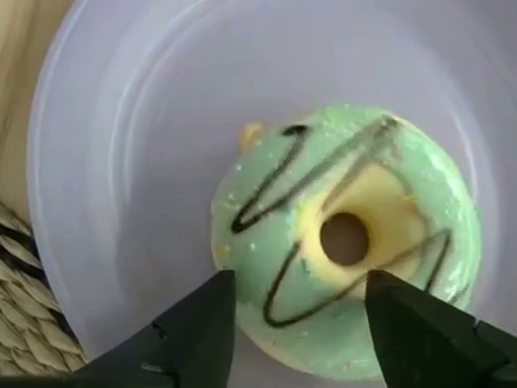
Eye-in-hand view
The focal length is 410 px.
Operator: Which lateral direction should the white-green donut at 346,238 be displaced in so that it is horizontally centred in the frame, the camera remaining stationary?
Robot: Left.
Operator: Toward the white-green donut at 346,238 in the image: is the lavender plate at 123,149 moved up or down?
Robot: Down.
Operator: Left or right: which lateral move takes the gripper away from the lavender plate at 123,149?
Robot: Right.
